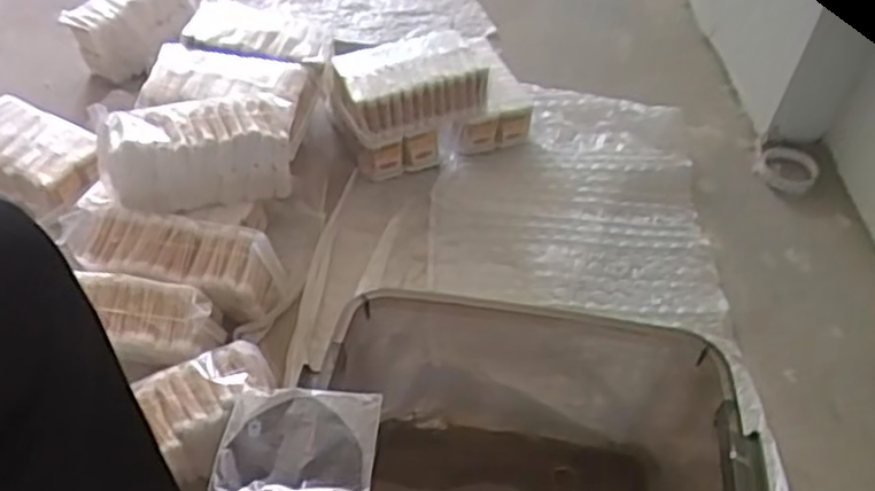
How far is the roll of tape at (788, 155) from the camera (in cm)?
117.9
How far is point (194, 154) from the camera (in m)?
0.910
